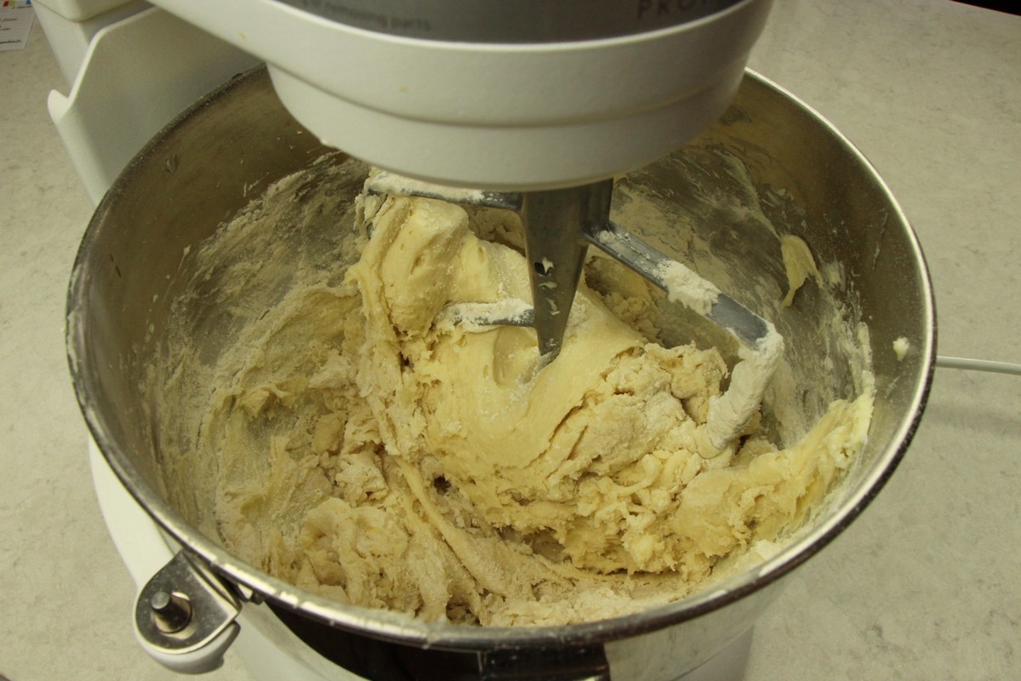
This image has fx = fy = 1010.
What's the depth to the cookie dough at (491, 442)? I need it in millimetres. A rough figure will do.
=> 303
